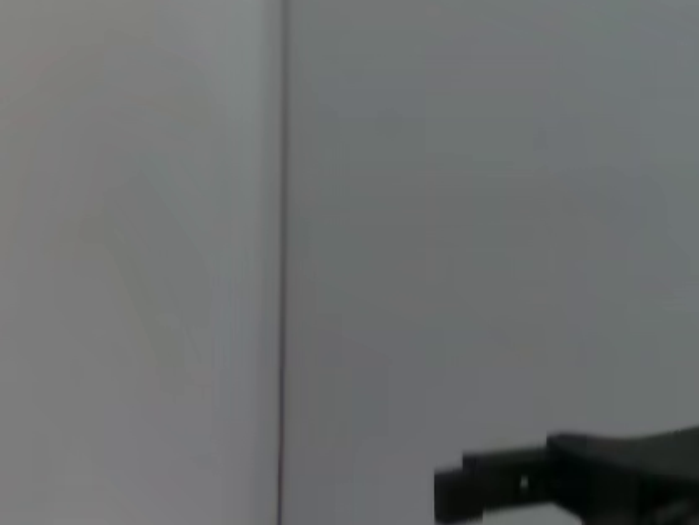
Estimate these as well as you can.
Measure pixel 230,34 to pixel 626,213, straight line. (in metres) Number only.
0.328
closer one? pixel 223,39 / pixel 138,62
pixel 138,62
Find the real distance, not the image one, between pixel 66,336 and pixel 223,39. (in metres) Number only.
0.279
